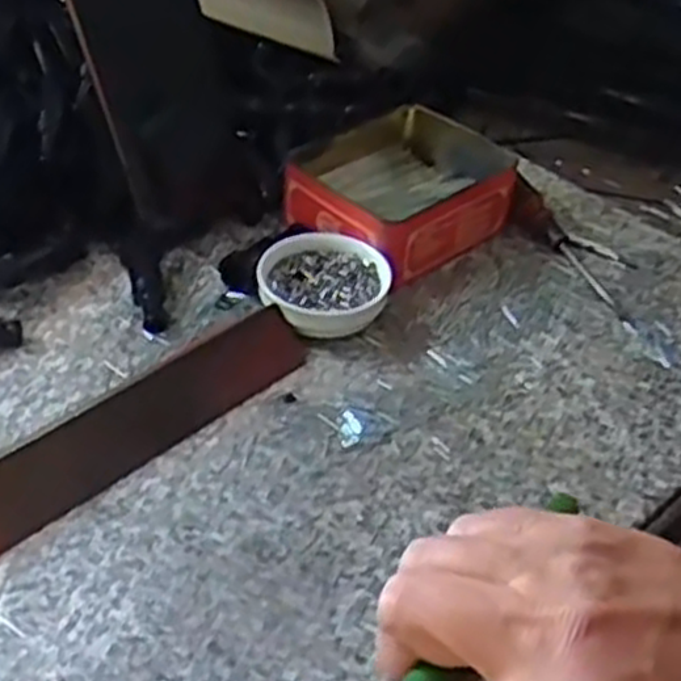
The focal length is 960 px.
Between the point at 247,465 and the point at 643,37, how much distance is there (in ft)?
1.801

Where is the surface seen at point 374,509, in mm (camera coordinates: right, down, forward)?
(16, 77, 443)

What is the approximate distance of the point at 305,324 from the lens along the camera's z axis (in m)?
0.513

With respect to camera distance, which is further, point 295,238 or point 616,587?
point 295,238

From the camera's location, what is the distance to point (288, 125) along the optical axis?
62.7cm

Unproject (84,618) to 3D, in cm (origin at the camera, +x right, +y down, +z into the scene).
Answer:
(-10.3, 11.2, 39.0)

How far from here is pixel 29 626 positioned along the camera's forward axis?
385 mm

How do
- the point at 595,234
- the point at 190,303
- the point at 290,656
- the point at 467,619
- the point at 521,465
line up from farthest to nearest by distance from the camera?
the point at 595,234 → the point at 190,303 → the point at 521,465 → the point at 290,656 → the point at 467,619

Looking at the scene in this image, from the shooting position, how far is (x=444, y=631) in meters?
0.254

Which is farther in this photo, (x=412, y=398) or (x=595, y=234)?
(x=595, y=234)

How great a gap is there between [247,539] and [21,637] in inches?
3.91

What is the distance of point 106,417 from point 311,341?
0.125m

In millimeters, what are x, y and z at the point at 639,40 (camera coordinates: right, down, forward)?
(252, -253, 795)

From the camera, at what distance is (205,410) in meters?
0.477

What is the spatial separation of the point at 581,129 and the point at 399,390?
39.0 centimetres

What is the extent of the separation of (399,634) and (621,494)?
0.232 meters

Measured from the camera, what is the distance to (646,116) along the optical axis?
2.542ft

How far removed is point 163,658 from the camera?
14.98 inches

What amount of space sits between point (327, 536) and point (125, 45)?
0.990 ft

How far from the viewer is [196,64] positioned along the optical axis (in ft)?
1.891

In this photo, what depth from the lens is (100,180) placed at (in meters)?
0.553

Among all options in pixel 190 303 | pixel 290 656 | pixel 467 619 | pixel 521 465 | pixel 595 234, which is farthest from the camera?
pixel 595 234

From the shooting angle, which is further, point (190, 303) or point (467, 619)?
point (190, 303)
